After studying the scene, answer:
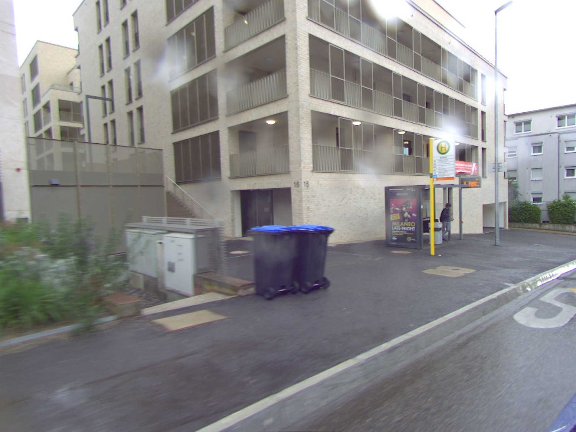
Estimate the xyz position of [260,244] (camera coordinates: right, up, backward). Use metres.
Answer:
(-0.42, -0.43, -5.58)

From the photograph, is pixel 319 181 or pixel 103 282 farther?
pixel 319 181

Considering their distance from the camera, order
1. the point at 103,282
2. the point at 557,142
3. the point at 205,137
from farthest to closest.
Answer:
the point at 557,142 > the point at 205,137 > the point at 103,282

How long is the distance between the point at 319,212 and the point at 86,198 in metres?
8.58

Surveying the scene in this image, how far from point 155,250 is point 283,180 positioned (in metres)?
7.48

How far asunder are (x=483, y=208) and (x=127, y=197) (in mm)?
26039

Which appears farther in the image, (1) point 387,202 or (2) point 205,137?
(2) point 205,137

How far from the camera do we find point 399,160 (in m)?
18.8

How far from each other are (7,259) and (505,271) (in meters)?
9.42

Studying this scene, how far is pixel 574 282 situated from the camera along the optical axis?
25.9ft

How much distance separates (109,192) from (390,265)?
34.9 ft

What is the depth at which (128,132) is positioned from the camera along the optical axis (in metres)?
26.0

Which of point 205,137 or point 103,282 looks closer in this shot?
point 103,282

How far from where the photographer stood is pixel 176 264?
711cm

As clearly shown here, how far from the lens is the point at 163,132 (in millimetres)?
21868

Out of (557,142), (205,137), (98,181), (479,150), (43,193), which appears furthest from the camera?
(557,142)

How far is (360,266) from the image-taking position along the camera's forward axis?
852cm

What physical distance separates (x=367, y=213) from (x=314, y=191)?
12.7 feet

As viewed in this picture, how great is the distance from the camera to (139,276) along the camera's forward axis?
8578 millimetres

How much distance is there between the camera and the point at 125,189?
46.7ft

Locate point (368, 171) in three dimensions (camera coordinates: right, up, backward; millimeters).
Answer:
(3805, 2042, -16704)

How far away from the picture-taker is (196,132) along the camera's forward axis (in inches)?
754

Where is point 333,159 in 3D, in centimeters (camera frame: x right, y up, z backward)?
(227, 271, -1760)
